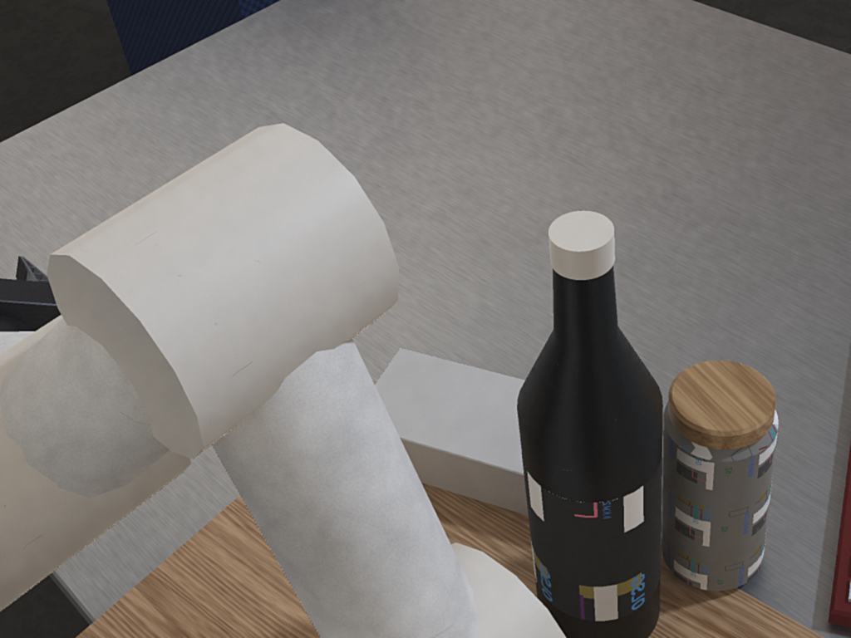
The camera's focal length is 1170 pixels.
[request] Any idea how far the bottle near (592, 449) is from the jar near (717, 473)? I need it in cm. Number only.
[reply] 10.7
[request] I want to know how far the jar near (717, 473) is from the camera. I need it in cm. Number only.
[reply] 65.5
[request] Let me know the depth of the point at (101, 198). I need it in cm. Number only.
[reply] 114.7
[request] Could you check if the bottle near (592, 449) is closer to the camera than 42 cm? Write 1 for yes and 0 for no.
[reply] 0
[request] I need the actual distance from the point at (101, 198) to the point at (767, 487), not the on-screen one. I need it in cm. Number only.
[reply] 72.8
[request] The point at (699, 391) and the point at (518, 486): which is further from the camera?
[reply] point at (518, 486)
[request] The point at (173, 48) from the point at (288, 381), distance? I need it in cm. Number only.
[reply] 196.7
